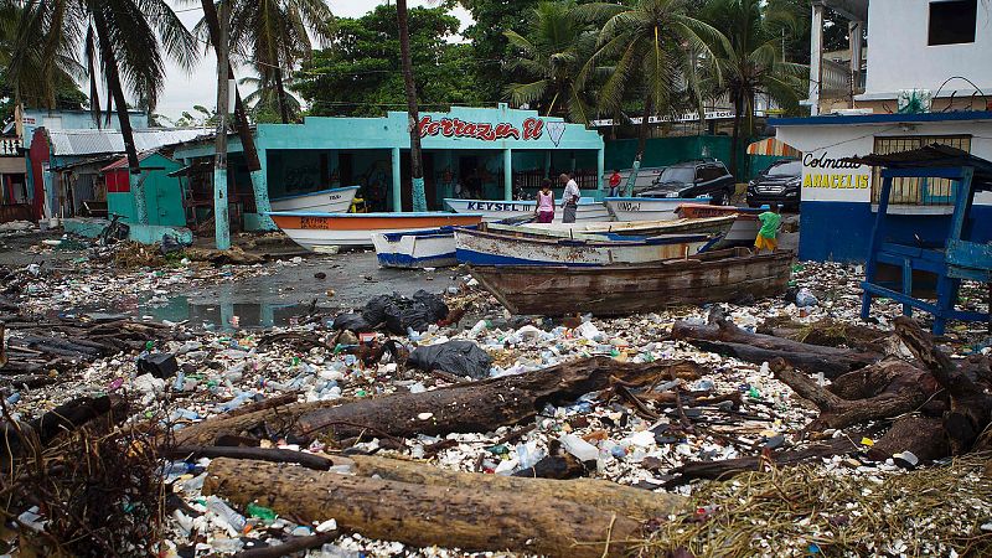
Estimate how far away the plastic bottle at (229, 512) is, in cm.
410.5
